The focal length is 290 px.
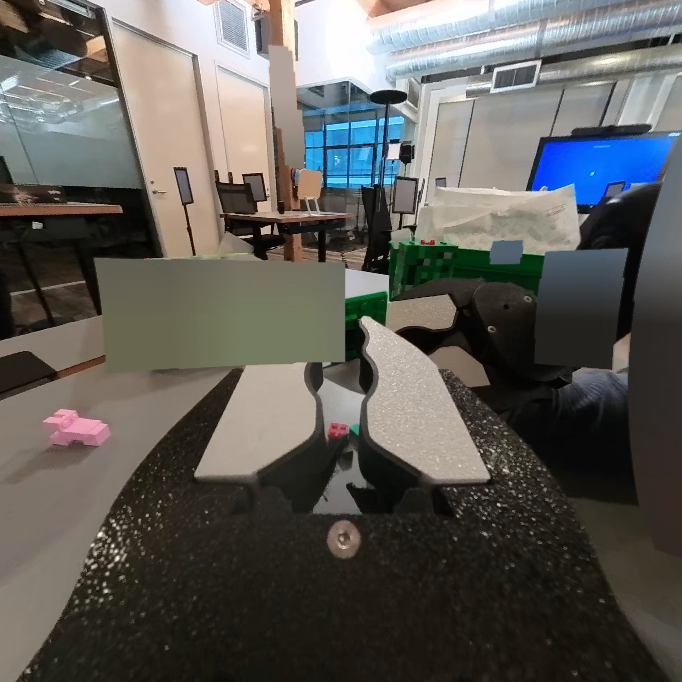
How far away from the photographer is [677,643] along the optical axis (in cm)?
14.1

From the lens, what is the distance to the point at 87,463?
0.731ft

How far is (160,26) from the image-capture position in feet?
9.96

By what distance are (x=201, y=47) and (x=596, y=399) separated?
16.798ft

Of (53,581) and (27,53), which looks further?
(27,53)

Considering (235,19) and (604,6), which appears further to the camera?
(235,19)

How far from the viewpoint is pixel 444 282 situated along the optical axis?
0.639 feet

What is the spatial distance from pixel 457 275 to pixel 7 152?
3938mm

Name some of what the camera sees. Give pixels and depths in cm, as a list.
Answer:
- grey table [37, 516]: 18.5 cm
- green plate [367, 304]: 13.9 cm
- green build [443, 269]: 35.3 cm
- pink pig model [75, 428]: 23.5 cm

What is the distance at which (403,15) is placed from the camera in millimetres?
3585

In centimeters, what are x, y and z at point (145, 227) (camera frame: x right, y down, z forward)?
(-238.8, -139.0, 349.5)

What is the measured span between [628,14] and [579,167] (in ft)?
4.70

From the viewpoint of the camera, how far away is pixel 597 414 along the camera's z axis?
0.22 meters

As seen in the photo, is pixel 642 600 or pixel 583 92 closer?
pixel 642 600

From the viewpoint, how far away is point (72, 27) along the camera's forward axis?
257.7 cm

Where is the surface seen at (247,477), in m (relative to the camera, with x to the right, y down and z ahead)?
(-0.021, 0.030, 0.063)

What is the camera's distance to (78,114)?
9.009 feet

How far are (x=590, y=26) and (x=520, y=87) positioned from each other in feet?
3.82
